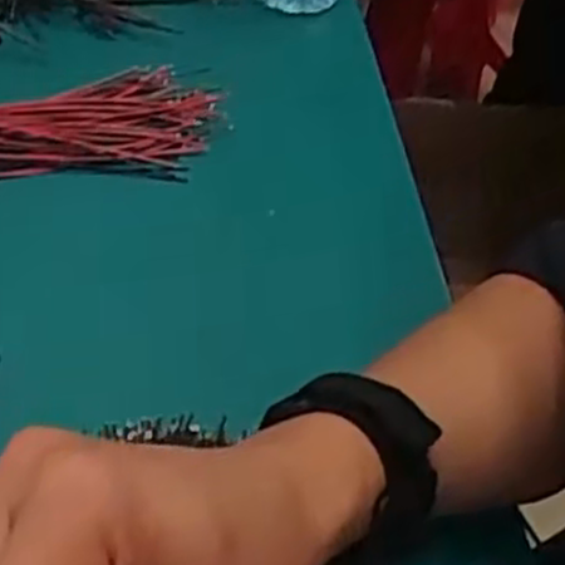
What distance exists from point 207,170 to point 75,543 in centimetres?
35.8

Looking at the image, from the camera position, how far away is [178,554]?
0.246 meters

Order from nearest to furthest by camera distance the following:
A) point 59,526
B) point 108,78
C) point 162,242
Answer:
point 59,526 < point 162,242 < point 108,78

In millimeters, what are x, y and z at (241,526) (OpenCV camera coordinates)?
(-11, 63, 264)

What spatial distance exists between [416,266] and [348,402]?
0.288m

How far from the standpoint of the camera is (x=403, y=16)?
1.529m

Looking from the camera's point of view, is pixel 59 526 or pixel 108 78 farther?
pixel 108 78

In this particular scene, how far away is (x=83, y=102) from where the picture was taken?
0.579 metres

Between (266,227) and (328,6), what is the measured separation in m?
0.231

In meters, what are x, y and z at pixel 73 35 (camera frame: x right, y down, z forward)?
(-0.141, -0.166, 0.648)

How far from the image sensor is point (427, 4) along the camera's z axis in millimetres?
1544

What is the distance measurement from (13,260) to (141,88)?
0.145m

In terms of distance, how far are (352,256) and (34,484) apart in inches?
14.52

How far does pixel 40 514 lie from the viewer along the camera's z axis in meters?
0.236

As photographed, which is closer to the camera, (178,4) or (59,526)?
(59,526)

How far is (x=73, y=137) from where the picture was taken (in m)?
0.562

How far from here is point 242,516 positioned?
0.875 ft

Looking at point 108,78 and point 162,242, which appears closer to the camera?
point 162,242

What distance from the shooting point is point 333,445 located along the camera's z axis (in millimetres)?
311

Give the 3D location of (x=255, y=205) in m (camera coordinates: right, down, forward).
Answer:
(-0.016, -0.044, 0.560)

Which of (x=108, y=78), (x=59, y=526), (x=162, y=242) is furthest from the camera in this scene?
(x=108, y=78)

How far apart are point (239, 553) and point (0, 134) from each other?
0.362 metres

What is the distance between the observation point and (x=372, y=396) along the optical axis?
0.335m
